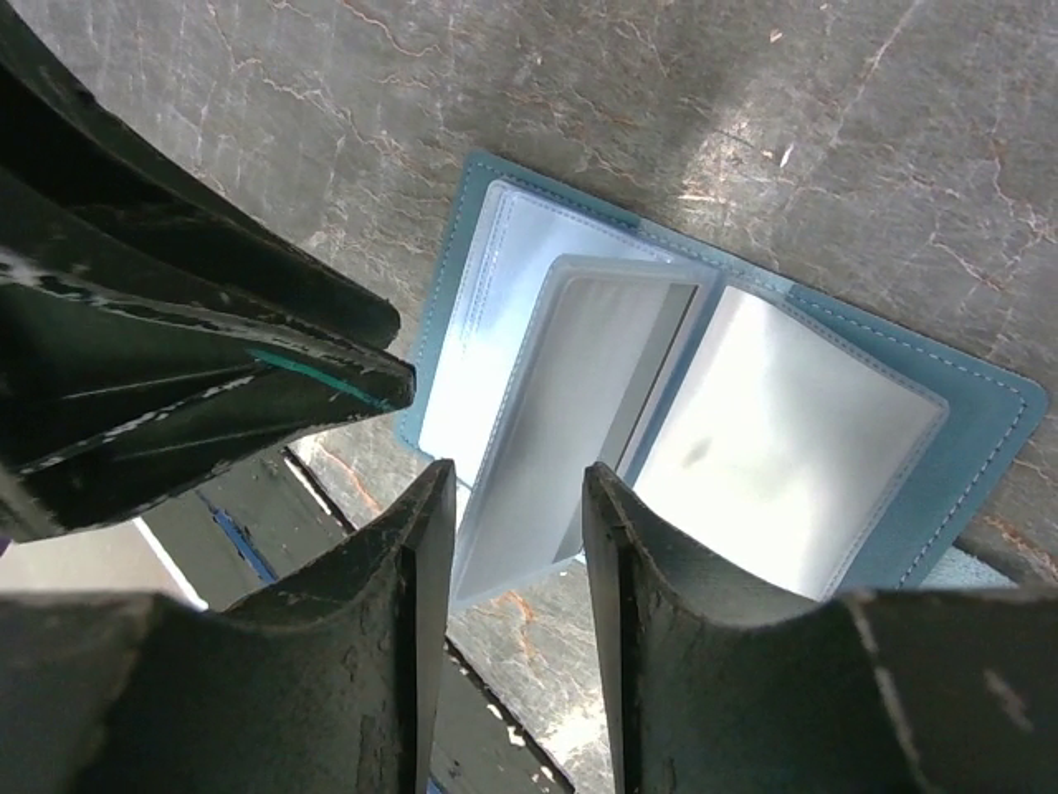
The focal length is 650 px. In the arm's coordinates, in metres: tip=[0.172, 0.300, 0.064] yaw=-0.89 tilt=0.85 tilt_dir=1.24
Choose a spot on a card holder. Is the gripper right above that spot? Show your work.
Card holder: pixel (777, 429)
Where the gripper would land: (516, 475)
Offset right in the image: about 0.049 m
Offset up in the image: about 0.007 m
Image right, in the arm's axes = (cos(yaw), sin(yaw)) = (cos(-0.89), sin(-0.89)) = (0.629, -0.777)
Image up, in the arm's axes = (-sin(yaw), cos(yaw)) = (0.777, 0.629)
Move = offset right * image right + offset up * image up = 0.049 * (0.629, -0.777) + 0.007 * (0.777, 0.629) = (0.036, -0.034) m
New position = tip + move = (0.172, 0.300) + (0.036, -0.034) = (0.208, 0.266) m
Length of the move = sqrt(0.036^2 + (-0.034)^2) = 0.050 m
Lined up (within 0.02 m)? 0.050 >= 0.02, so no
